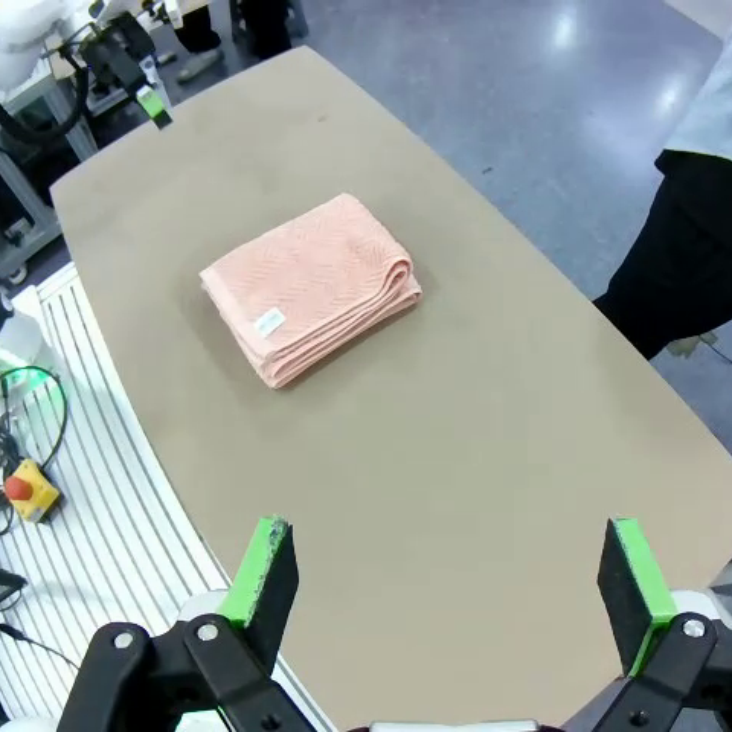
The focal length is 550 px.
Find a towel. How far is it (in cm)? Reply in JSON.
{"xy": [311, 284], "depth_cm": 69.1}
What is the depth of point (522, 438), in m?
0.669
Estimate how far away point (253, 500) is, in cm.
63.2
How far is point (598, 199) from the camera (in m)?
1.936
